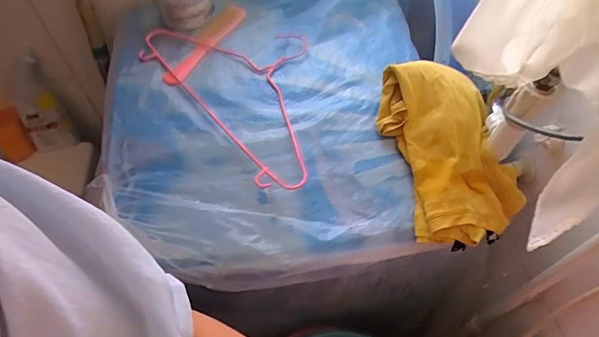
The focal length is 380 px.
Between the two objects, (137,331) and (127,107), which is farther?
(127,107)

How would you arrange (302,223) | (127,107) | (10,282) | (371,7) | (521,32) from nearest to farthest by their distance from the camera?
(10,282)
(521,32)
(302,223)
(127,107)
(371,7)

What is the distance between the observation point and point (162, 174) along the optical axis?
0.524m

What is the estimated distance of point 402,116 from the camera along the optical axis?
21.69 inches

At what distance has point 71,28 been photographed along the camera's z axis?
0.726 m

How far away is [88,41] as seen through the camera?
2.436 feet

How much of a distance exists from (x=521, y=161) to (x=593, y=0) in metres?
0.331

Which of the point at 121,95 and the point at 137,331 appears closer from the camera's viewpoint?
the point at 137,331

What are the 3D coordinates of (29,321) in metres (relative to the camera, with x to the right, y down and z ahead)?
(-0.149, 0.085, 0.212)

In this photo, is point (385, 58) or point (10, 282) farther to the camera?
point (385, 58)

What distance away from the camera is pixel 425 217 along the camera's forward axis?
50.9cm

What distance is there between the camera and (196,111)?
1.910ft

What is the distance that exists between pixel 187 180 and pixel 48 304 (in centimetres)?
31.5

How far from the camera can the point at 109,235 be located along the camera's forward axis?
27.0 cm

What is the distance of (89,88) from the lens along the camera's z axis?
0.833 metres

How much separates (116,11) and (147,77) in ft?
0.558

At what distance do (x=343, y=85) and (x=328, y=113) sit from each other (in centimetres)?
6.8

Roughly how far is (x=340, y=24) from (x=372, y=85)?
0.196m

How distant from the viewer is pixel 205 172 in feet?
1.753

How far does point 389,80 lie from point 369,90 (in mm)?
52

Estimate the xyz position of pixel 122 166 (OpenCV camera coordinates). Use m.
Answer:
(-0.252, -0.003, 0.544)

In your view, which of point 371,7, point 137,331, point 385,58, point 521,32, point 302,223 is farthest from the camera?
point 371,7

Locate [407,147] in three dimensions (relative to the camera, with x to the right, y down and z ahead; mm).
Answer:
(154, -30, 545)
